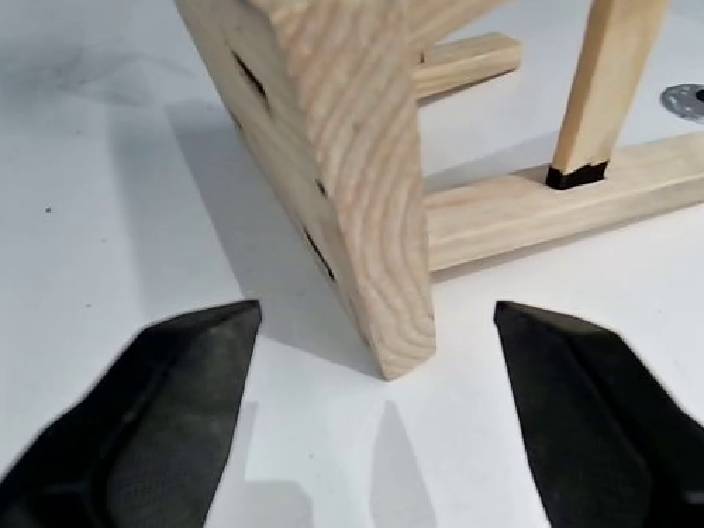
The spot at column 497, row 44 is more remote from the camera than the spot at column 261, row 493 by 8.2 in.
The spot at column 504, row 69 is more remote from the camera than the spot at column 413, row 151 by 9.7 in.
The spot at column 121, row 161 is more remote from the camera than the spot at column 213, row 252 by 2.8 in.
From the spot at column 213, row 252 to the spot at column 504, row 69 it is 11.0 in.
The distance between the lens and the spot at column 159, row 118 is 13.5 in.
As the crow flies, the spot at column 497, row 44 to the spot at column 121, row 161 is 11.7 in.
